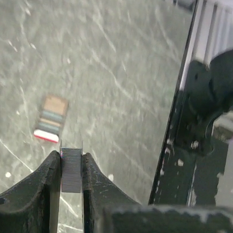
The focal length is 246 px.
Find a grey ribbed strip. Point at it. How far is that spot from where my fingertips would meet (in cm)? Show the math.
Where the fingertips would meet: at (72, 156), depth ≈ 14.9 cm
Grey ribbed strip: at (71, 175), depth ≈ 13.0 cm
Ahead = object depth - fingertip depth = 13.0 - 14.9 = -1.9 cm
Right of the fingertips ≈ 0.0 cm
Down from the fingertips ≈ 0.8 cm
Total distance = √(ahead² + right² + down²) = √((-1.9)² + 0.0² + 0.8²) = 2.1 cm
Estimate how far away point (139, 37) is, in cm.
49.7
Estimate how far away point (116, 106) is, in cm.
43.6
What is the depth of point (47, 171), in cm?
10.6
